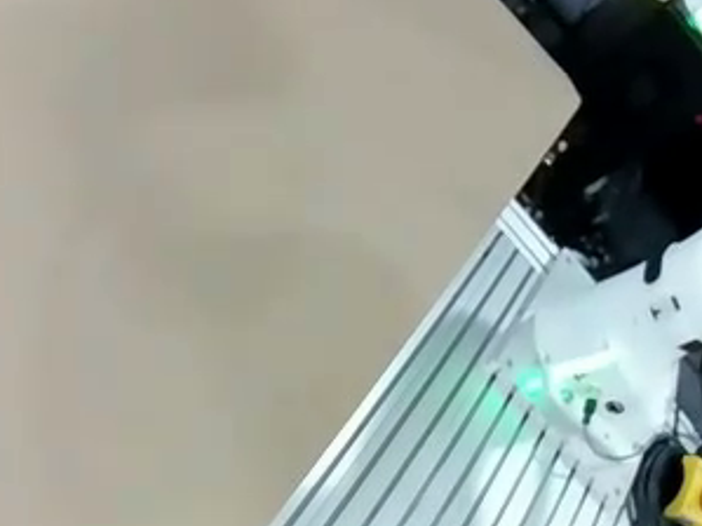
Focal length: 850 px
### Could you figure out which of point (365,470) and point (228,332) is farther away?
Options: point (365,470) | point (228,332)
point (365,470)

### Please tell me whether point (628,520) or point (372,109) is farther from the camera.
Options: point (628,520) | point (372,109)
point (628,520)

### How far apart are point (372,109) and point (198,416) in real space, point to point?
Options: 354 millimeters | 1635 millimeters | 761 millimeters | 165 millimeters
354 millimeters

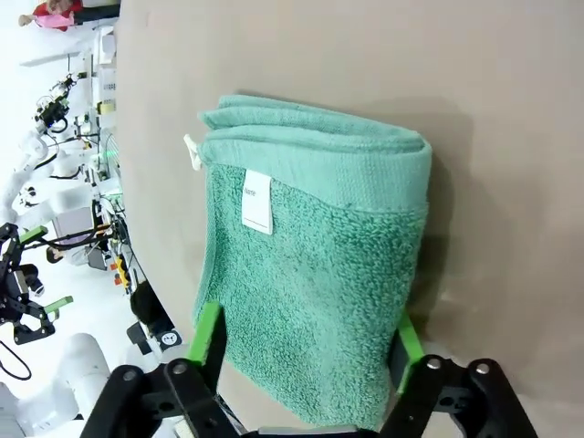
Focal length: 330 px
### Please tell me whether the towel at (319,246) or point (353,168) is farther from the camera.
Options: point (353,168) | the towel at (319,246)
the towel at (319,246)

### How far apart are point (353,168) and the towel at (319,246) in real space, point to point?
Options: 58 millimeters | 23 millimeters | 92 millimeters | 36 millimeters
36 millimeters

